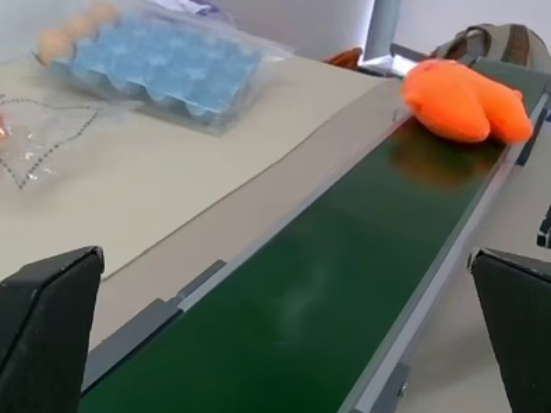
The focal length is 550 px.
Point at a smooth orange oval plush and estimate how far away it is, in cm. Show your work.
Location: (438, 96)
Edges: (424, 124), (469, 85)
Span in pixels = sqrt((469 - 424)^2 + (124 - 85)^2) = 60 px
Actual span: about 4.5 cm
Distance = focal length * actual span / span in pixels = 550 * 4.5 / 60 = 41.2 cm
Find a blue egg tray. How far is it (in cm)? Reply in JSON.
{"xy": [190, 73], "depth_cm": 60.1}
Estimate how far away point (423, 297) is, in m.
0.263
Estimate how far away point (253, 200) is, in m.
0.470
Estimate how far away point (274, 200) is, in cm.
47.3
